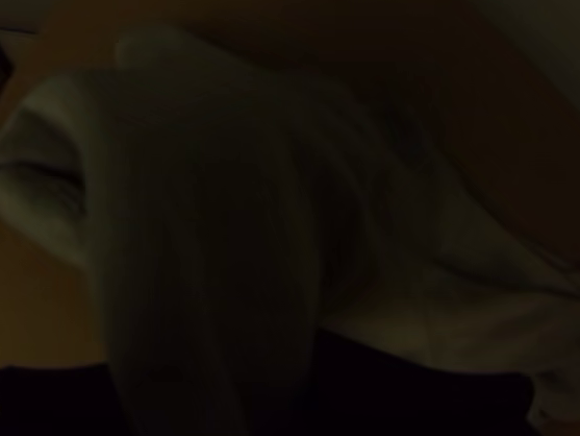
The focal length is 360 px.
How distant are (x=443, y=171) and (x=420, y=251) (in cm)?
4.7

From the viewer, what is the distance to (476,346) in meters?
0.185

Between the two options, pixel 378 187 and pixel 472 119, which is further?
pixel 472 119

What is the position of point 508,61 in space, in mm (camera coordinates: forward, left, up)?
(309, -238, 169)

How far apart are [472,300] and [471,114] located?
0.156m

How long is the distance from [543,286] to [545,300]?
11 millimetres

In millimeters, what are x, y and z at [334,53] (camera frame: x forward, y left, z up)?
(218, -31, 107)

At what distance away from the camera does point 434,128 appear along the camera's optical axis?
237 millimetres

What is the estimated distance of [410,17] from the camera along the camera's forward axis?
258 mm

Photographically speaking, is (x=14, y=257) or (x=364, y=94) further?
(x=364, y=94)

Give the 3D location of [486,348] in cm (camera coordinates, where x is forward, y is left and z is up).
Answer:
(18.8, -12.3, -7.9)

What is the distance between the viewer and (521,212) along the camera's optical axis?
0.255 meters

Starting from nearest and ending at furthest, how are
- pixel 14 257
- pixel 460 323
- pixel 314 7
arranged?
pixel 14 257 < pixel 460 323 < pixel 314 7

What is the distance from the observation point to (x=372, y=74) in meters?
0.225

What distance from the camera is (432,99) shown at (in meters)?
0.244

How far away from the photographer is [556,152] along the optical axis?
309 mm

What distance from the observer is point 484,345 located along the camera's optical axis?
7.38 inches

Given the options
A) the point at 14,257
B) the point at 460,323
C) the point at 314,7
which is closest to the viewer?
the point at 14,257

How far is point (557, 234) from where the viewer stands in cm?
27.2

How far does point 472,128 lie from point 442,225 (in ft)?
0.403

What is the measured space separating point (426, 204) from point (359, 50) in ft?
0.395

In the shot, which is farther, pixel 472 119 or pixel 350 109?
pixel 472 119

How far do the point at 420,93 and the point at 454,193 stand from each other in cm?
9.4
